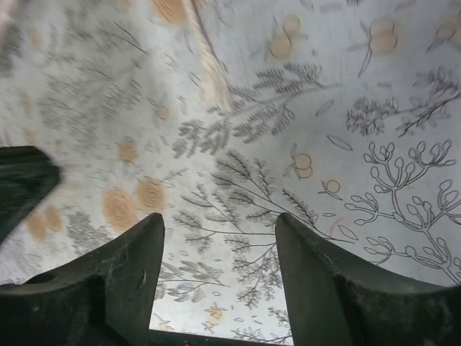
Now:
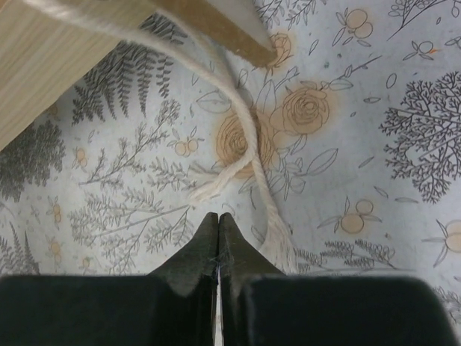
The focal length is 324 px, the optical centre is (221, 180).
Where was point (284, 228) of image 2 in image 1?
[218, 67]
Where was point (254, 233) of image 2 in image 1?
[193, 80]
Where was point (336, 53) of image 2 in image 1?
out of view
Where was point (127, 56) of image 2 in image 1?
out of view
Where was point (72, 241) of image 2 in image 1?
[43, 127]
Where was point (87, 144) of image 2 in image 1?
[39, 23]
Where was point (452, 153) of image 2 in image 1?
out of view
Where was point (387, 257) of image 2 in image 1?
[314, 76]
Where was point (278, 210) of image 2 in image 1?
[212, 49]
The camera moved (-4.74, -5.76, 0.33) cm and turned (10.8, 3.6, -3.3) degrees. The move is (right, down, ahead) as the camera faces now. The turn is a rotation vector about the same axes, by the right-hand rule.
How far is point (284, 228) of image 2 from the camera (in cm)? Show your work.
In image 1: (218, 67)
Lens distortion: small
Without the rotation = (218, 67) rotated by (-10.8, -3.6, 3.3) degrees = (203, 131)
Disparity in y = 131 - 228 = -97 px
Pixels from centre = 131 - 180 = -49 px
Depth = (focal length * move down - pixels from centre * move ahead) / disparity = (324 * (-5.76) - (-49) * 0.33) / (-97) = (-1866.24 - (-16.17)) / (-97) = -1850.07 / (-97) = 19.1 cm
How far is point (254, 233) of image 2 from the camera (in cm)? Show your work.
In image 1: (193, 80)
Lens distortion: small
Without the rotation = (193, 80) rotated by (-10.8, -3.6, 3.3) degrees = (178, 142)
Disparity in y = 142 - 233 = -91 px
Pixels from centre = 142 - 180 = -38 px
Depth = (focal length * move down - pixels from centre * move ahead) / disparity = (324 * (-5.76) - (-38) * 0.33) / (-91) = (-1866.24 - (-12.54)) / (-91) = -1853.7 / (-91) = 20.4 cm
